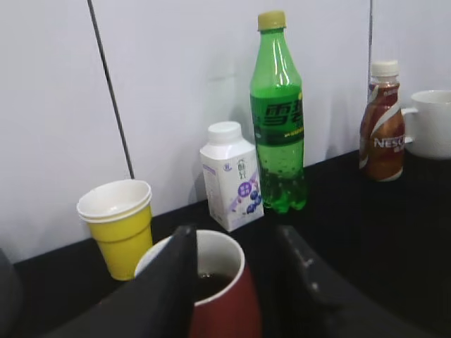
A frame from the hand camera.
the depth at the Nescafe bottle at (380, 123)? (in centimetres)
approximately 45.2 cm
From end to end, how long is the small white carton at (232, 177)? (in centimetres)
approximately 12.5 cm
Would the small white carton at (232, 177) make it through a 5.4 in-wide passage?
yes
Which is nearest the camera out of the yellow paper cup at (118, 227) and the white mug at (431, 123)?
the yellow paper cup
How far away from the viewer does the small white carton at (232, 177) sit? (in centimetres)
approximately 39.0 cm
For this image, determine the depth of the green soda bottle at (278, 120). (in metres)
approximately 0.385 m
